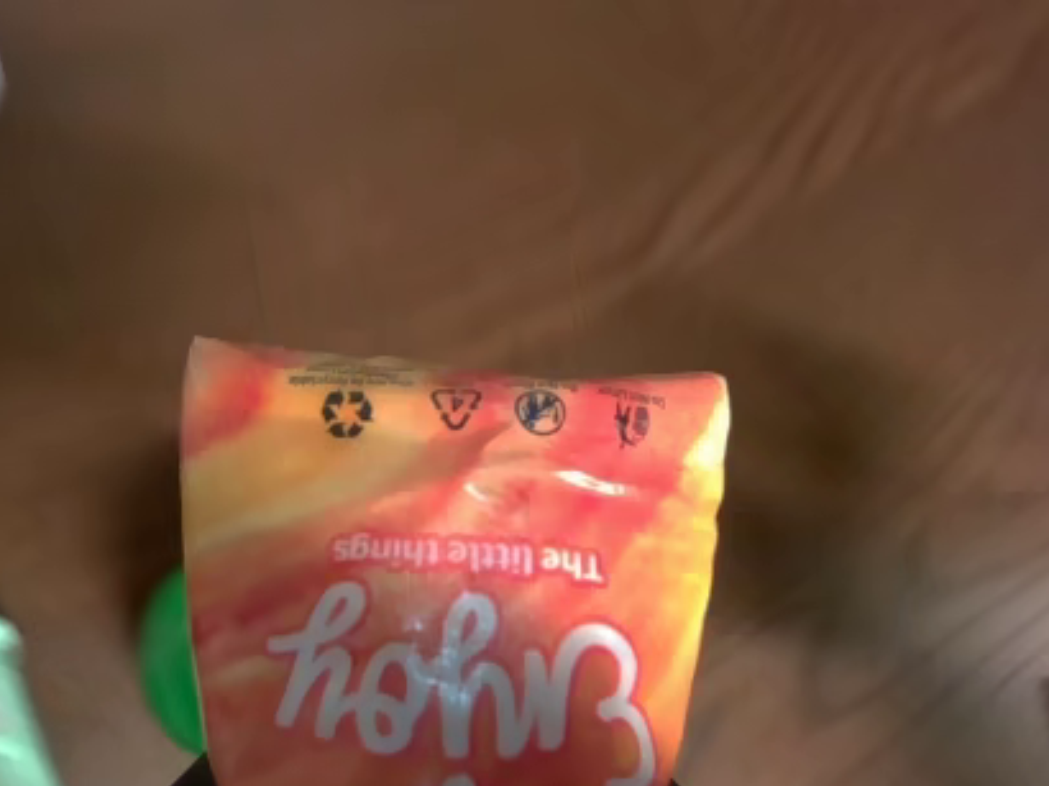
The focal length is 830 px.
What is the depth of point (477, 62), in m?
0.402
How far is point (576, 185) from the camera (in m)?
0.404
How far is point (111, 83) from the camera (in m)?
0.346
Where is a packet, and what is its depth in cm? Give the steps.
Position in the image: (449, 521)
Opposite edges: (193, 626), (694, 662)
Size in the image = sqrt((694 - 193)**2 + (662 - 626)**2) = 502 px
Real size ~ 4.3 cm
Depth = focal length * real size / size in the image = 830 * 4.3 / 502 = 7.1 cm
